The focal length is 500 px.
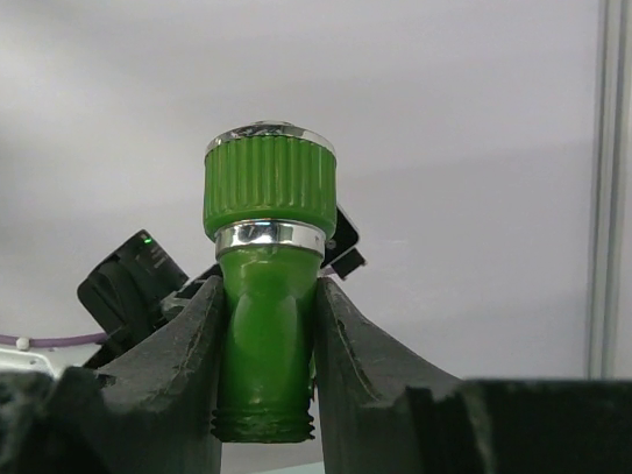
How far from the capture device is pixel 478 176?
0.766 metres

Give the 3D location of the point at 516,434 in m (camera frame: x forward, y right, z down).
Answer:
(0.033, 0.013, 0.013)

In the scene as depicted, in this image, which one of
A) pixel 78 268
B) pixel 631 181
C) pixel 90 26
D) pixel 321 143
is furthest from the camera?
pixel 631 181

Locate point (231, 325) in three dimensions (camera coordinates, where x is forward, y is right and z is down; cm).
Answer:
(11.9, -2.0, 2.1)

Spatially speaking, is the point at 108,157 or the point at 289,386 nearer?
the point at 289,386

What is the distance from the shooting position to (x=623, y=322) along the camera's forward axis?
0.821 metres

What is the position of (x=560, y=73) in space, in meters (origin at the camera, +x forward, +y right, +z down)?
(0.741, 0.348, -0.234)

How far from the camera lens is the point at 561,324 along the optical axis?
862mm

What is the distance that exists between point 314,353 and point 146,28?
627 mm

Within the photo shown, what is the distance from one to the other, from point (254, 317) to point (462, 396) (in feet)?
0.281

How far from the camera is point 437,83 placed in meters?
0.716

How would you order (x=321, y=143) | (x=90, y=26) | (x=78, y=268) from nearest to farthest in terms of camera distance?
(x=321, y=143) < (x=90, y=26) < (x=78, y=268)

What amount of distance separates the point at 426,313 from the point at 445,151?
256 millimetres

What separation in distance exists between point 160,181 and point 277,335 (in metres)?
0.618

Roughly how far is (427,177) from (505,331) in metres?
0.297

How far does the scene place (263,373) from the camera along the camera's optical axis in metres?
0.113

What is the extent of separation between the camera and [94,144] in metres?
0.658

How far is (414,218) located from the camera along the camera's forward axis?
0.767 metres

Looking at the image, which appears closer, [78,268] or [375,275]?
[78,268]

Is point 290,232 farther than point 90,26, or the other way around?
point 90,26

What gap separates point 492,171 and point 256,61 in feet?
1.256

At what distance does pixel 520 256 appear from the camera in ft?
2.674

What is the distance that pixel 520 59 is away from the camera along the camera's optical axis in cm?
72.6
